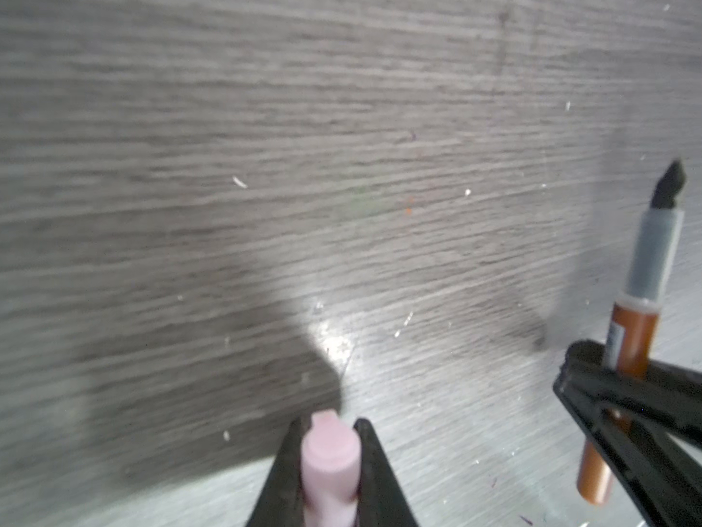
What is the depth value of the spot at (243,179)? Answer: Around 6.9 cm.
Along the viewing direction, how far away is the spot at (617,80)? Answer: The spot at (617,80) sits about 11.3 cm away.
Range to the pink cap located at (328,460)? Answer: It's 6.8 cm away.
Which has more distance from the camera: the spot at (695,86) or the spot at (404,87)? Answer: My answer is the spot at (695,86).
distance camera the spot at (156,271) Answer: Around 6.6 cm.
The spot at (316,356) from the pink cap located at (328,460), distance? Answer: I'd say 2.8 cm.
